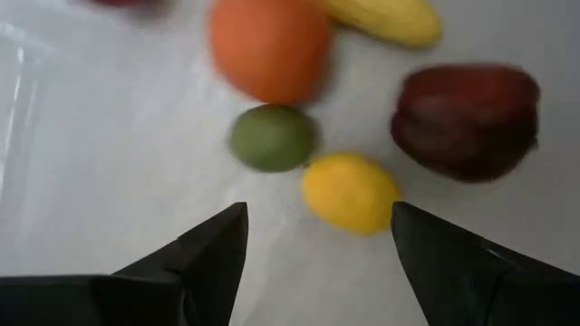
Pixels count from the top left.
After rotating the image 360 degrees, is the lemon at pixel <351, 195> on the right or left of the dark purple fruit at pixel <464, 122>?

Left.

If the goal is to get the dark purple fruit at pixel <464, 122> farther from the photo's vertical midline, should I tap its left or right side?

Left.

